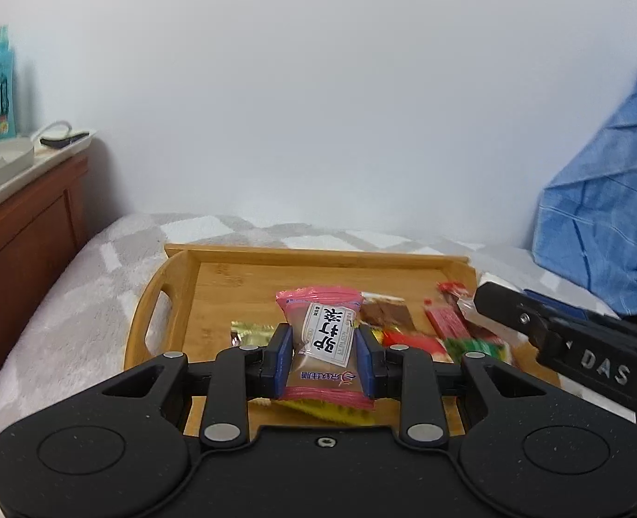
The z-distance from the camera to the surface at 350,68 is 18 inches.
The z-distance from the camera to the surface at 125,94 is 17 inches.
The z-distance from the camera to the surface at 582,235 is 21 inches.
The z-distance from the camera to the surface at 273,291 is 14 inches.
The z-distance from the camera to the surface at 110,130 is 18 inches.
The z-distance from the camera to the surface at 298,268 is 15 inches.
